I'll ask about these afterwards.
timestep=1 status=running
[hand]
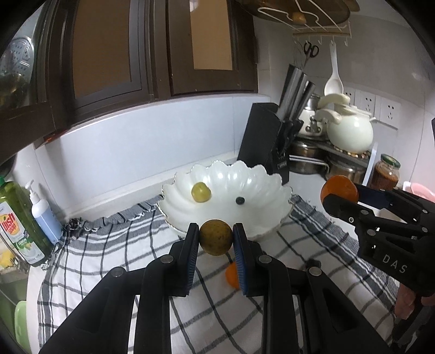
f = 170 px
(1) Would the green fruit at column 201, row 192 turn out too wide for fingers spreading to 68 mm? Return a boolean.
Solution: False
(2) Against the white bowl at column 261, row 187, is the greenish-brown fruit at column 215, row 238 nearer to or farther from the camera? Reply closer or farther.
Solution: closer
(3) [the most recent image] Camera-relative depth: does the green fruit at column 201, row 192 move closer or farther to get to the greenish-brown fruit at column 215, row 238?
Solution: closer
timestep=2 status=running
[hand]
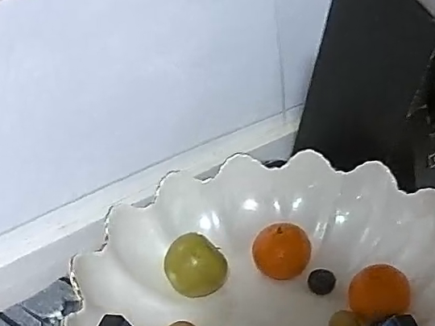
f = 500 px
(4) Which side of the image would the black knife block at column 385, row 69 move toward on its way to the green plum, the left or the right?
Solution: left
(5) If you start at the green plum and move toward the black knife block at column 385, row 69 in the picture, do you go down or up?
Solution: up
